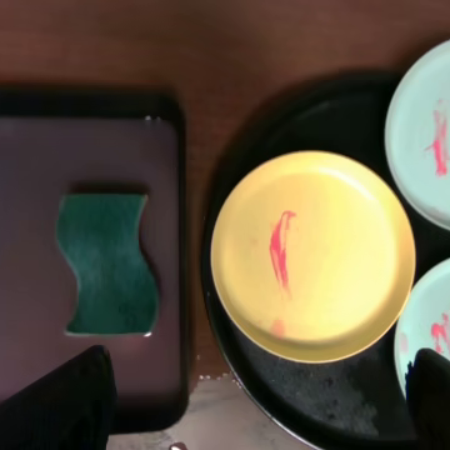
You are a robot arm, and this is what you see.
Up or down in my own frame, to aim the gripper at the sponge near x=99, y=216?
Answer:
Down
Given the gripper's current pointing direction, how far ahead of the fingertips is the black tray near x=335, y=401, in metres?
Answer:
0.189 metres
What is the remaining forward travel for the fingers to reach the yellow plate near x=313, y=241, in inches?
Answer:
10.3 inches
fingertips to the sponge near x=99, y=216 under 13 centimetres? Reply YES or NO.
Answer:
NO
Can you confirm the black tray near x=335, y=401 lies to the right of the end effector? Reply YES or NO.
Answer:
YES
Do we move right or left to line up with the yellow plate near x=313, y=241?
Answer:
Right
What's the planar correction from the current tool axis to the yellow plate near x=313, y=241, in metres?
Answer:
0.048 metres to the right, 0.107 metres down
